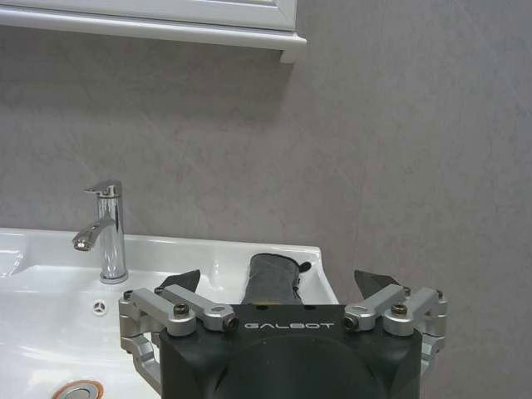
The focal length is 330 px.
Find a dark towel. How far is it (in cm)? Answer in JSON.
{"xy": [273, 278], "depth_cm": 56.4}
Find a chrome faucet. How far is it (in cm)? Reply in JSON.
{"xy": [104, 233], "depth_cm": 58.2}
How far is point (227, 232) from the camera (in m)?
0.686
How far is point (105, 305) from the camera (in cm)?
56.9
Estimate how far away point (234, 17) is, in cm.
49.7
